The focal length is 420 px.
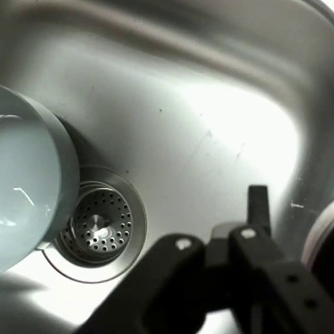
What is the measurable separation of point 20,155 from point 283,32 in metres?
0.302

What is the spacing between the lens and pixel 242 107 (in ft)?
1.303

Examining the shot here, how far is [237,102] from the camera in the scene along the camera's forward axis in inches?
15.69

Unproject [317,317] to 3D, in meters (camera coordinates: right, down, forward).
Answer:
(0.029, 0.030, 0.079)

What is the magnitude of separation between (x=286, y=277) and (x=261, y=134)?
0.311 metres

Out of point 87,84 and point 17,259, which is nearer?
point 17,259

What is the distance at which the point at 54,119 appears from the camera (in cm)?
43.0

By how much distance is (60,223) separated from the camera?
42.1 cm

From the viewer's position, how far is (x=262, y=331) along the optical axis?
0.101 m

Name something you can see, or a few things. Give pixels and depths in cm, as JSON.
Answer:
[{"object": "sink", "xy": [196, 155], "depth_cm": 41.8}, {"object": "drain", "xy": [103, 223], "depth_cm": 45.4}]

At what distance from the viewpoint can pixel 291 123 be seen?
375 millimetres

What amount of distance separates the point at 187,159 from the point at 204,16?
13.4cm

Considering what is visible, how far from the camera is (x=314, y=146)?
35.6cm

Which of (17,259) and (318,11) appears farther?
(17,259)

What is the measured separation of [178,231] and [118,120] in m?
0.128

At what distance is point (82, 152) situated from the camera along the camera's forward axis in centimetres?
46.2

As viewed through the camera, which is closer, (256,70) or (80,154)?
(256,70)

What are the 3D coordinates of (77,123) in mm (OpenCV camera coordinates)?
(-90, -44, 463)
